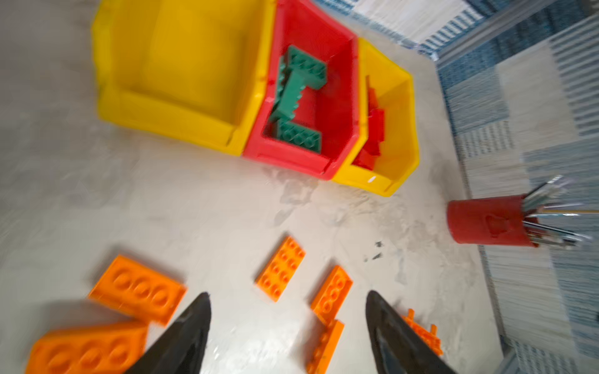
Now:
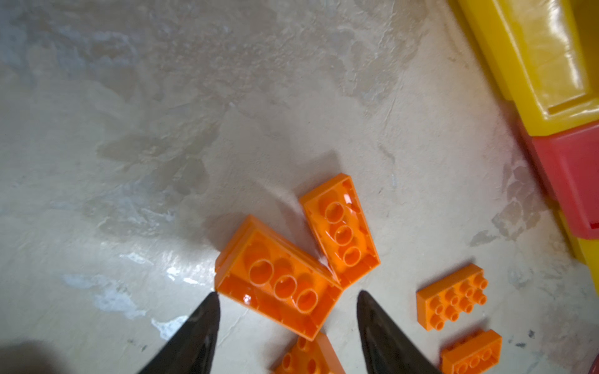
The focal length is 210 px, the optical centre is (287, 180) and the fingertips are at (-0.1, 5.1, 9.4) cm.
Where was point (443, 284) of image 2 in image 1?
[268, 263]
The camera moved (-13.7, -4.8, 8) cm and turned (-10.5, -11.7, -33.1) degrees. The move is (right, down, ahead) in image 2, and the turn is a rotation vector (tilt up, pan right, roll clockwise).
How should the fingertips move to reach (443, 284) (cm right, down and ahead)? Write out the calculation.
Match in image 1: (268, 263)
Lens distortion: small
With the camera's turn undone = (268, 263) rotated by (10.5, 11.7, 33.1) degrees = (279, 212)
Parallax in x = 279 − 443 = -164 px
Pixels from centre = 279 − 287 = -8 px
Depth = (focal length × move right − pixels from centre × move ahead) / parallax = (210 × (-13.7) − (-8) × 8) / (-164) = (-2877 − (-64)) / (-164) = -2813 / (-164) = 17.2 cm
Right of the camera ≈ 12.8 cm
Down from the camera ≈ 8.0 cm
Offset = (right, down, depth) − fingertips = (12.8, 8.0, 17.2) − (-0.1, 5.1, 9.4) = (12.9, 2.9, 7.8) cm
Between the fingers? no
